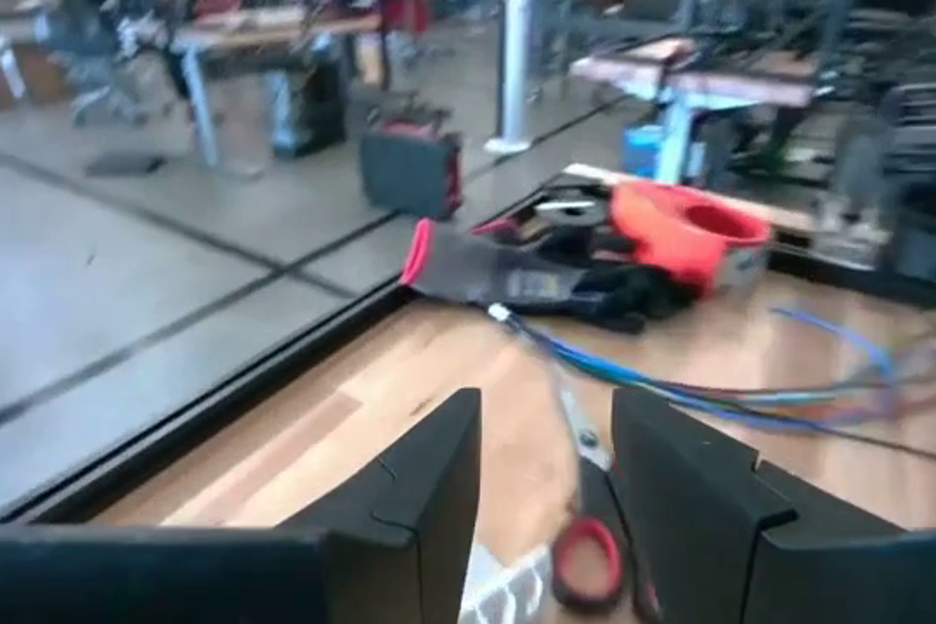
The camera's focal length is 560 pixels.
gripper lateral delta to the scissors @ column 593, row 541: Right by 4.0 cm.
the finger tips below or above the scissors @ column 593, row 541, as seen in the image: Above.
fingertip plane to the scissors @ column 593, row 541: 13.2 cm.
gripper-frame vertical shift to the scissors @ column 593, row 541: Down by 14.8 cm.
